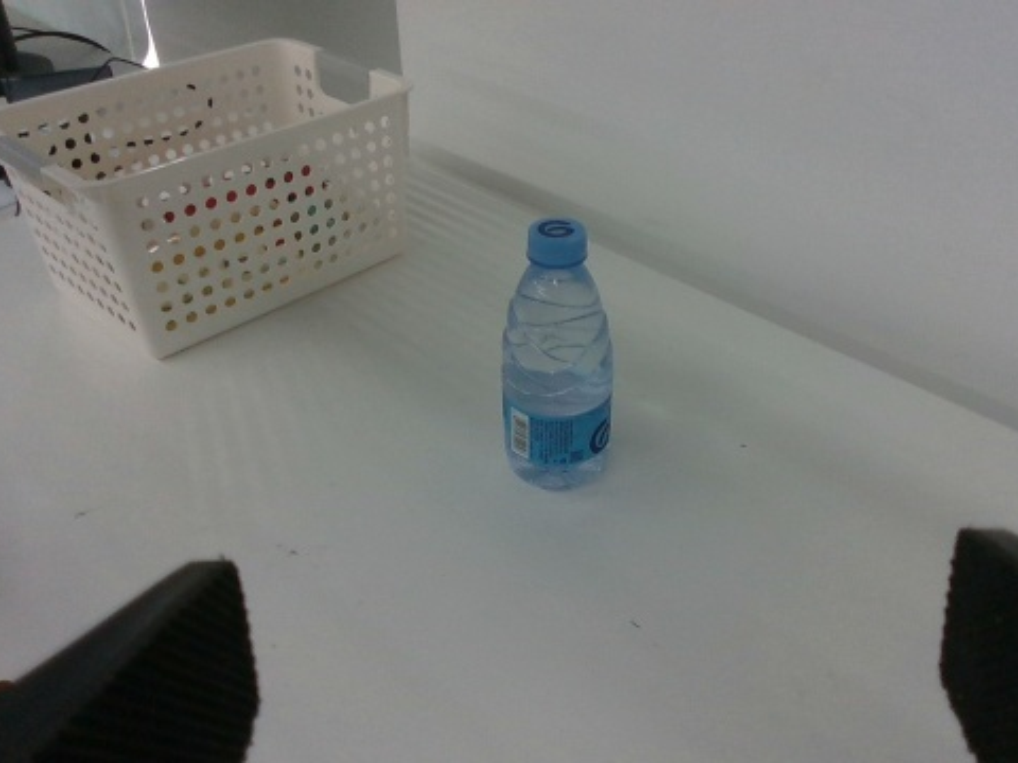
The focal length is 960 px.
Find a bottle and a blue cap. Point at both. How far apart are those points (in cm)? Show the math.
Bottle: pixel (556, 338), depth: about 52.2 cm
Blue cap: pixel (556, 236), depth: about 51.3 cm
Difference in the image plane: about 5.4 cm
Depth difference = 52.2 - 51.3 = 0.9 cm
Straight-line distance = sqrt(difference in the image plane^2 + depth difference^2) = sqrt(5.4^2 + 0.9^2) = 5.5 cm
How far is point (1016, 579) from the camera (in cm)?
10.4
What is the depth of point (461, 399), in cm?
65.6
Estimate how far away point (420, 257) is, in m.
0.820
